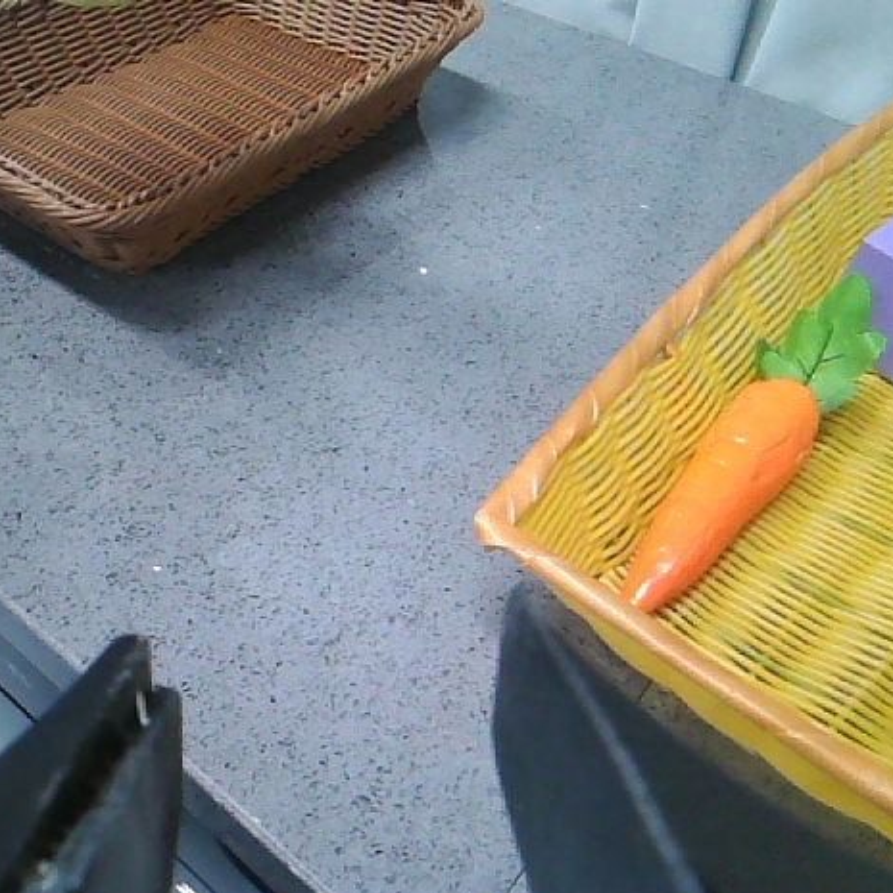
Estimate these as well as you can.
Prompt: lateral offset of the toy carrot from the end effector's fingertips.
(a) right 17.5 centimetres (b) left 17.5 centimetres
Response: a

Prompt: Figure out the distance from the fingertips to the yellow basket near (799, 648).
(a) 15.8 centimetres (b) 8.0 centimetres (c) 4.1 centimetres (d) 30.9 centimetres
Response: d

Prompt: The toy carrot: how far in front of the fingers, along the direction the hand points?
(a) 26.4 centimetres (b) 56.5 centimetres
Response: a

